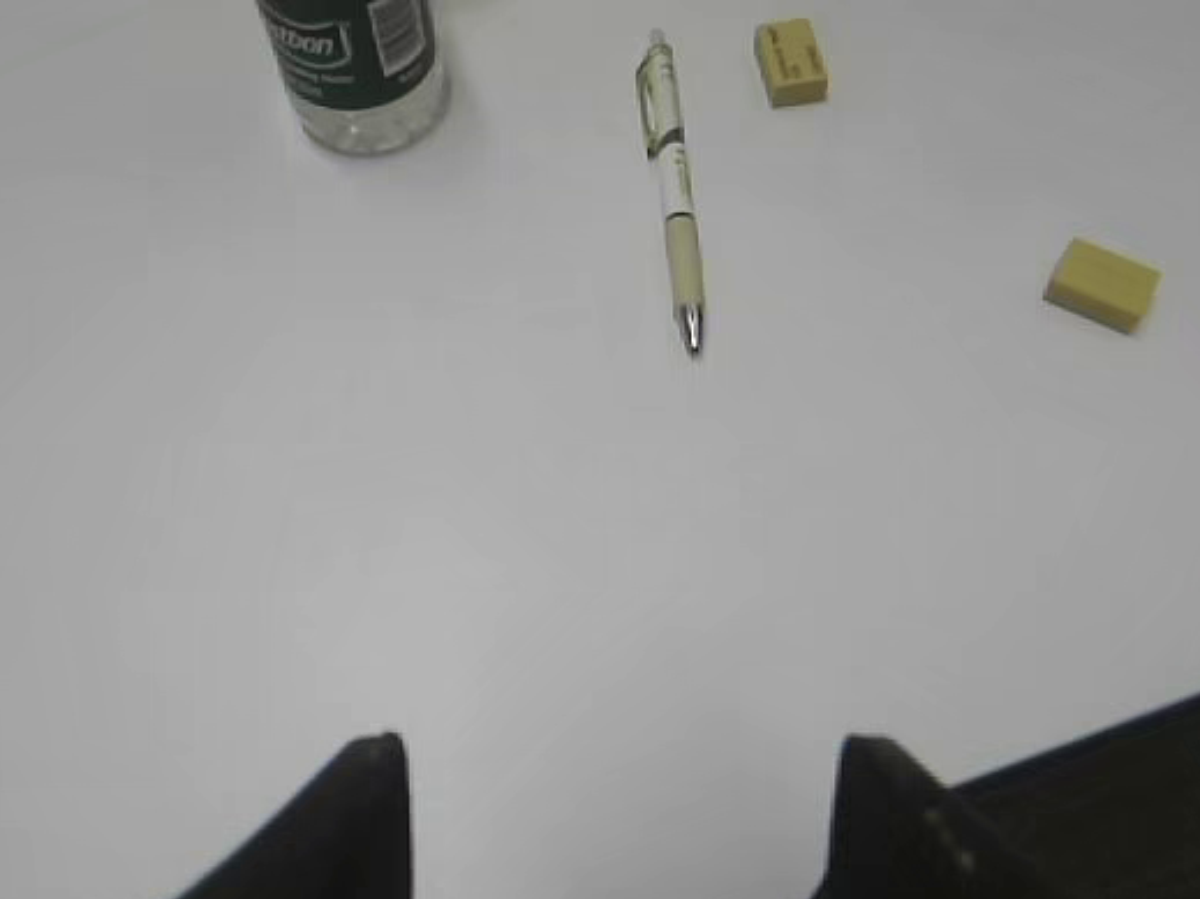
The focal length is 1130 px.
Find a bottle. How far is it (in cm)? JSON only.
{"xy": [357, 58], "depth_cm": 38.6}
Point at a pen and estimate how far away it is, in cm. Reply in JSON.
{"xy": [655, 75], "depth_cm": 43.4}
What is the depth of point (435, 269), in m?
0.405
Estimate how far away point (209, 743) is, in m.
0.332
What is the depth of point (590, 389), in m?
0.382
